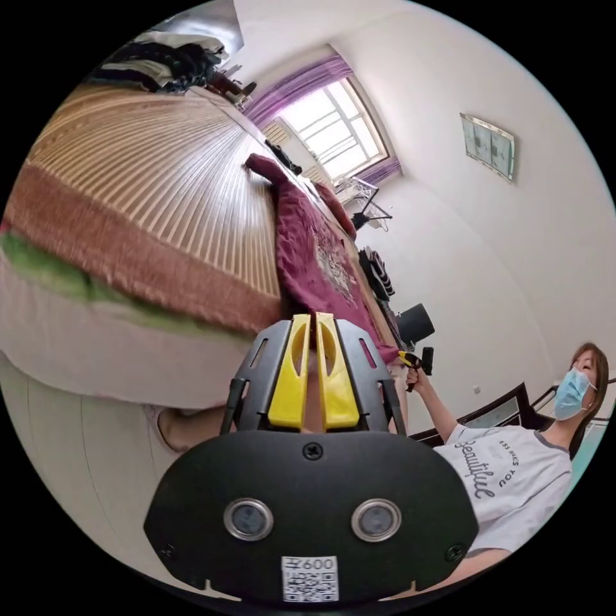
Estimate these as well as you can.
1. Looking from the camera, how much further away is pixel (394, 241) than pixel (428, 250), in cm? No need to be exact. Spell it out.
forty-nine centimetres
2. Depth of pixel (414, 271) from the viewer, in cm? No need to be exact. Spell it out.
three hundred twenty-two centimetres
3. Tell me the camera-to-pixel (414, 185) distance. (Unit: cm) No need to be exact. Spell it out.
three hundred sixty-three centimetres
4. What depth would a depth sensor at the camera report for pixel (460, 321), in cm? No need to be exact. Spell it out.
two hundred fifty centimetres
